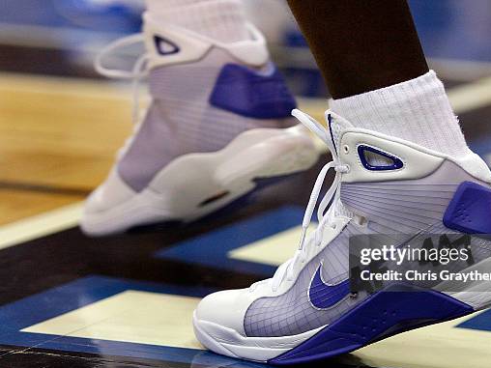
the white rubber sole seen at (469, 294) distance from the shoe toe cap seen at (223, 309) = 0.26 m
distance camera to the white rubber sole seen at (469, 294) = 1.64 m
camera-to-shoe toe cap seen at (223, 309) distance = 1.77 m
